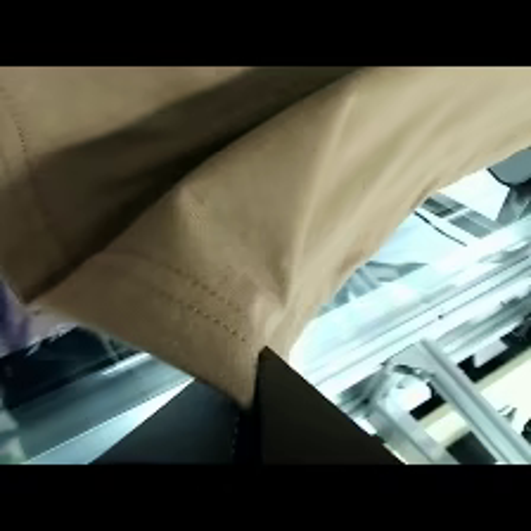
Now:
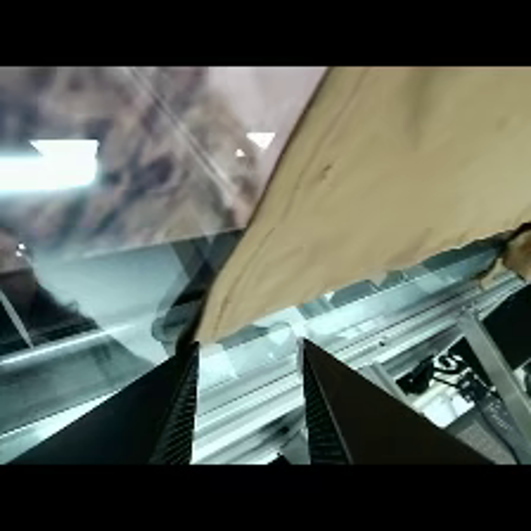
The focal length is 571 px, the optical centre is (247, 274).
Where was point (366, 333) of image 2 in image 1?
[409, 312]
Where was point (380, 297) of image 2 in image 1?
[400, 284]
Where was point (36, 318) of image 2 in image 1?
[33, 380]
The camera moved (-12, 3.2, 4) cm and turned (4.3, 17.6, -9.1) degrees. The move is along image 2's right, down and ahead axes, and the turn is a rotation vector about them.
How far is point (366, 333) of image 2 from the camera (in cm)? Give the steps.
Same point in image 1: (409, 312)
Lens distortion: small
With the camera's turn undone = (409, 312) rotated by (-4.3, -17.6, 9.1) degrees = (220, 364)
Parallax in x = 220 − 366 = -146 px
Pixels from centre = 220 − 247 = -27 px
Depth = (focal length × move right − pixels from centre × move ahead) / parallax = (571 × (-12) − (-27) × 4) / (-146) = (-6852 − (-108)) / (-146) = -6744 / (-146) = 46.2 cm
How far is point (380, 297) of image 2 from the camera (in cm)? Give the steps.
Same point in image 1: (400, 284)
Lens distortion: small
With the camera's turn undone = (400, 284) rotated by (-4.3, -17.6, 9.1) degrees = (215, 336)
Parallax in x = 215 − 380 = -165 px
Pixels from centre = 215 − 247 = -32 px
Depth = (focal length × move right − pixels from centre × move ahead) / parallax = (571 × (-12) − (-32) × 4) / (-165) = (-6852 − (-128)) / (-165) = -6724 / (-165) = 40.8 cm
